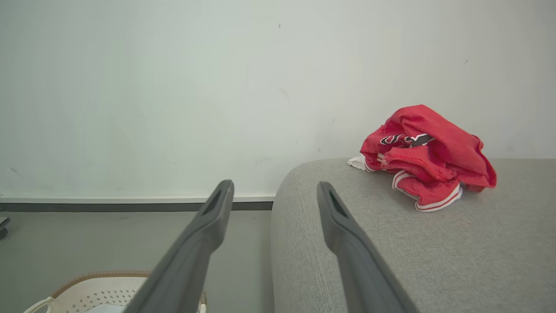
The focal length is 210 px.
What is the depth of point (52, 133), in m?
0.61
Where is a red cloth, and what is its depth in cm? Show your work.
Pixel: (419, 148)
Opposite edges: (405, 193), (458, 127)
Size in the image = sqrt((458 - 405)^2 + (193 - 127)^2) = 85 px
Physical size ≈ 11.2 cm
Depth = focal length * physical size / size in the image = 210 * 11.2 / 85 = 27.7 cm
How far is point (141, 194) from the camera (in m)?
0.75
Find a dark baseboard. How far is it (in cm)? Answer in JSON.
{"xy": [240, 205], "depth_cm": 80.4}
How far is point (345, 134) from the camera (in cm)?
69.2
